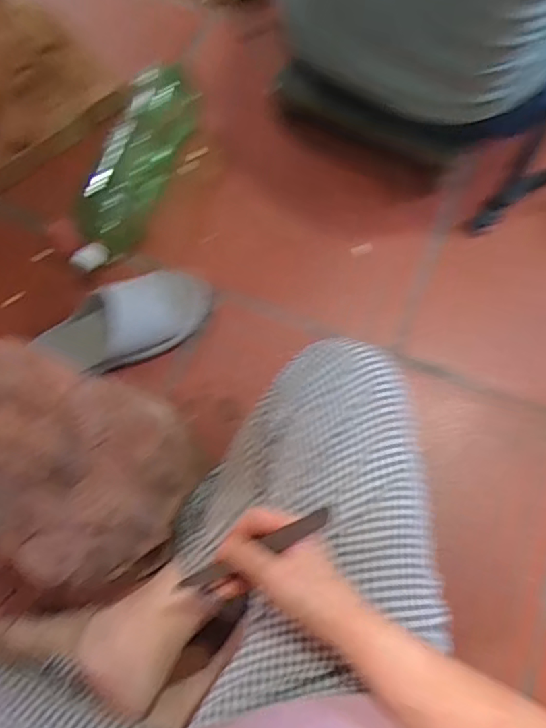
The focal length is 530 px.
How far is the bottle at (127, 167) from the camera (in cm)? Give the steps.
Edges: (183, 67), (84, 272)
Actual size parallel to the image plane ≈ 33.5 cm
Size in the image = sqrt((183 - 84)^2 + (272 - 67)^2) = 228 px
Depth = focal length * actual size / size in the image = 530 * 33.5 / 228 = 77.9 cm
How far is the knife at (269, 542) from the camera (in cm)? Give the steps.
Edges: (180, 587), (329, 515)
Actual size parallel to the image plane ≈ 13.9 cm
Size in the image = sqrt((329 - 180)^2 + (587 - 515)^2) = 165 px
Depth = focal length * actual size / size in the image = 530 * 13.9 / 165 = 44.6 cm
